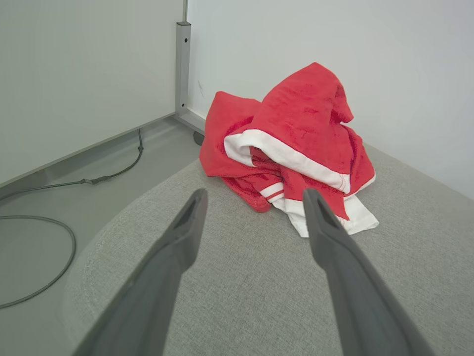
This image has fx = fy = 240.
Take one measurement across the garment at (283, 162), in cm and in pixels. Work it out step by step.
Physical span ≈ 19.3 cm
Edges: (224, 181), (361, 139)
Span in the image = sqrt((361 - 224)^2 + (181 - 139)^2) = 143 px
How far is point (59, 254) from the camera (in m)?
0.50
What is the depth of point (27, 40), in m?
0.43
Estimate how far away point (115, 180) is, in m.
0.68
